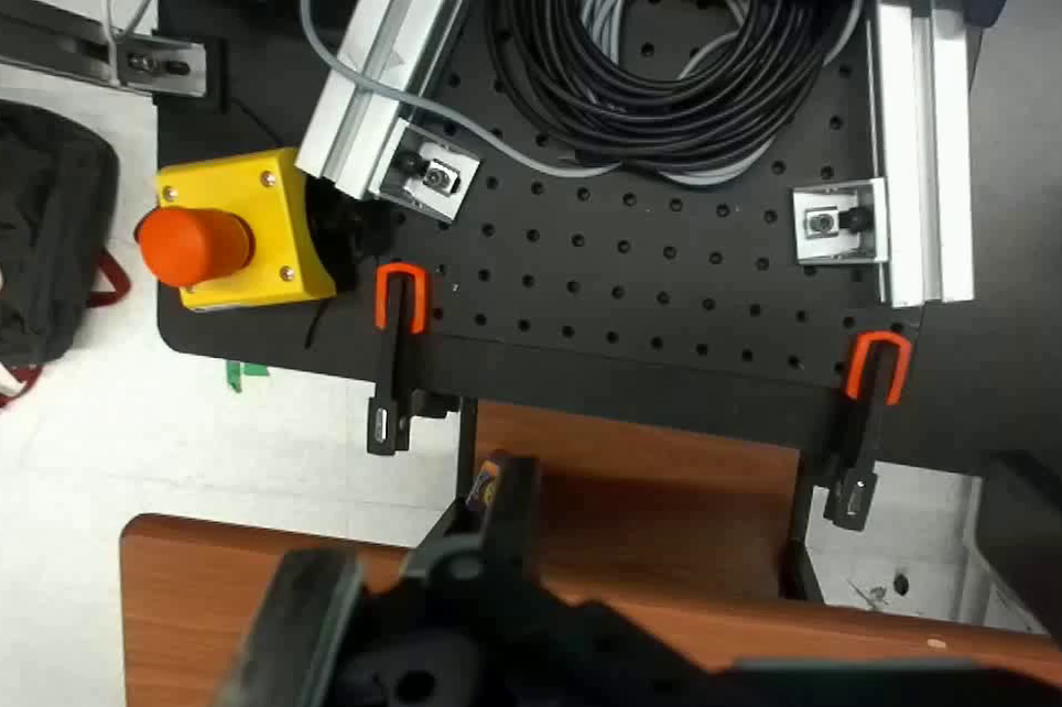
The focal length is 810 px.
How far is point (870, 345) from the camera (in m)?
0.43
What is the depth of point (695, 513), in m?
1.14
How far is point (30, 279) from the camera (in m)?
1.16
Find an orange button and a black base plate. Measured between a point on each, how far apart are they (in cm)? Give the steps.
Orange button: pixel (239, 236), depth ≈ 42.2 cm
Black base plate: pixel (620, 252), depth ≈ 44.1 cm
Offset in the image plane ≈ 19.9 cm
Depth offset = 44.1 - 42.2 = 1.9 cm
Total distance = √(offset in the image plane² + depth offset²) = √(19.9² + 1.9²) = 20.0 cm
